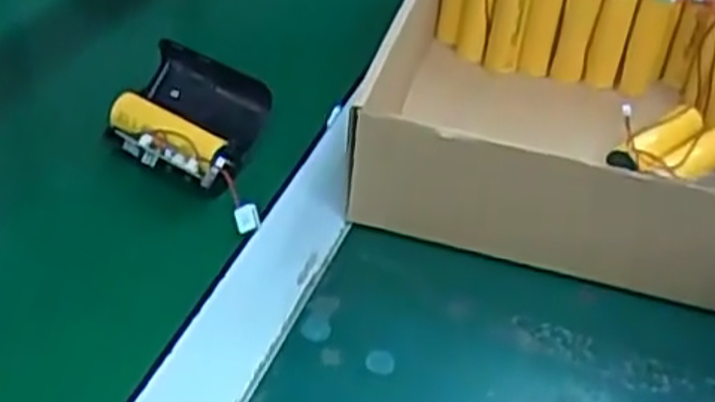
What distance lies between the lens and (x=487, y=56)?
2.010 ft

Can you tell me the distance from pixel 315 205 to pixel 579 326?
6.02 inches

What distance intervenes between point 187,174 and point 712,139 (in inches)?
11.69

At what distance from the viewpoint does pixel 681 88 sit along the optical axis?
0.611m

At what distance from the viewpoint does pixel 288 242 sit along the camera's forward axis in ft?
1.642

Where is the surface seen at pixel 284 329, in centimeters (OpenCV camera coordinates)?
(-3.4, 5.9, 44.2)

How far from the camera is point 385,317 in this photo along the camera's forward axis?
1.464 ft

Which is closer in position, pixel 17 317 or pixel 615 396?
pixel 615 396

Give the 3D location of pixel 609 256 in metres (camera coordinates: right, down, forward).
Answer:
(0.124, 0.027, 0.462)

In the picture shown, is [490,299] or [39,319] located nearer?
[490,299]

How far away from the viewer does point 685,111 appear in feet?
1.836

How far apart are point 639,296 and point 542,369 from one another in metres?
0.073

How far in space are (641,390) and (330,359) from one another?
0.466ft

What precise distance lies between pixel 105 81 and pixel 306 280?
0.559 meters

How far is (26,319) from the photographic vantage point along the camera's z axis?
892 millimetres

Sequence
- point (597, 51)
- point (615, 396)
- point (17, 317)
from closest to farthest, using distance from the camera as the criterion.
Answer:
point (615, 396)
point (597, 51)
point (17, 317)

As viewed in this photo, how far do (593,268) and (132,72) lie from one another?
24.64 inches

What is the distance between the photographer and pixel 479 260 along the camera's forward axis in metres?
0.483

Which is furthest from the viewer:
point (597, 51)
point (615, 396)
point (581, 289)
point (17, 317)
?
point (17, 317)

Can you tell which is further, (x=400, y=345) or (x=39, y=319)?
(x=39, y=319)

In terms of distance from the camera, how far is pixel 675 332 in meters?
0.462

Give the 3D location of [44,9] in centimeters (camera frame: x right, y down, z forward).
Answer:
(-29.6, -18.1, 87.6)

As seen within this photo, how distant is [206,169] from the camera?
49.9 centimetres
